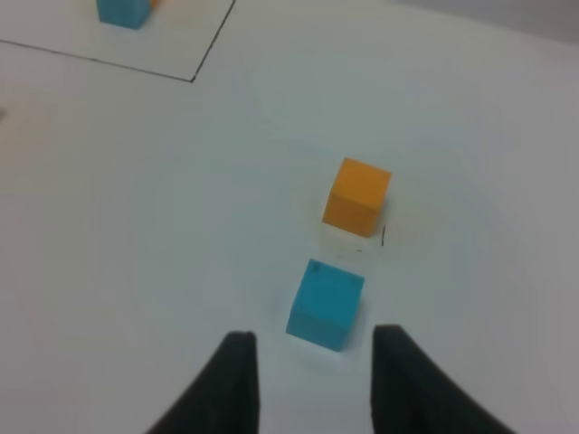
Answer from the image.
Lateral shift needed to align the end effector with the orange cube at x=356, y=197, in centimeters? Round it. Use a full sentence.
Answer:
In the left-right direction, the orange cube at x=356, y=197 is displaced from the claw by 6 centimeters right.
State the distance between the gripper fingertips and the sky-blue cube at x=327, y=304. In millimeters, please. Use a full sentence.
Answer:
The gap from the gripper tips to the sky-blue cube at x=327, y=304 is around 243 millimeters.
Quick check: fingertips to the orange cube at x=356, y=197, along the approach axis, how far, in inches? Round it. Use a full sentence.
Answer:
Counting only the direction the gripper points, the orange cube at x=356, y=197 is ahead of the jaw tips by 11 inches.
